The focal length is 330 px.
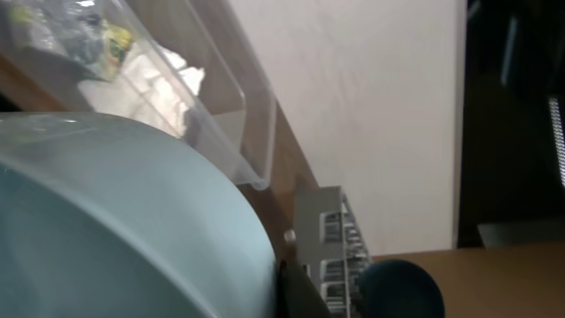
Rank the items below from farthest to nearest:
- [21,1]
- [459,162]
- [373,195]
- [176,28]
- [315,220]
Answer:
1. [373,195]
2. [459,162]
3. [315,220]
4. [176,28]
5. [21,1]

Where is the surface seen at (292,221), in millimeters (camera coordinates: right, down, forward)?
(18, 124, 648)

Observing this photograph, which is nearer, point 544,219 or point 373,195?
point 373,195

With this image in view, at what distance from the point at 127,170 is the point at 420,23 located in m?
0.617

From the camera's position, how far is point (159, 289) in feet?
0.340

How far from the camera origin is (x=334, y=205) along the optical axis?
65.1 centimetres

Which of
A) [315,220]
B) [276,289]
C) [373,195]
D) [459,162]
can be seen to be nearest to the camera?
[276,289]

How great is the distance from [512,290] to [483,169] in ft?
1.524

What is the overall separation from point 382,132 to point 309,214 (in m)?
0.270

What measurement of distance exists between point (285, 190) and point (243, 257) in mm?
576

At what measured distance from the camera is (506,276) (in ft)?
3.532

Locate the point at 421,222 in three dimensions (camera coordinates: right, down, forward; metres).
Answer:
(0.445, 0.205, 1.057)

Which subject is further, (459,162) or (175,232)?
(459,162)

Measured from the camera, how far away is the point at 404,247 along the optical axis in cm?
119.1

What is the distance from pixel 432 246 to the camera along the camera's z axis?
1174 mm

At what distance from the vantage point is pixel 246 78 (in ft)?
1.122

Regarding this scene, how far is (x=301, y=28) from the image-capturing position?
580 mm

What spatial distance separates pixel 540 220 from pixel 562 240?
11.6 centimetres

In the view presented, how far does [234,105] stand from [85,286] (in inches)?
10.76

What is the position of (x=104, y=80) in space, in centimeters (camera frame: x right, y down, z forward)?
(-13.4, -5.9, 23.9)

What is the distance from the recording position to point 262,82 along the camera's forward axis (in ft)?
1.121

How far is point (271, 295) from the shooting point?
0.076 meters
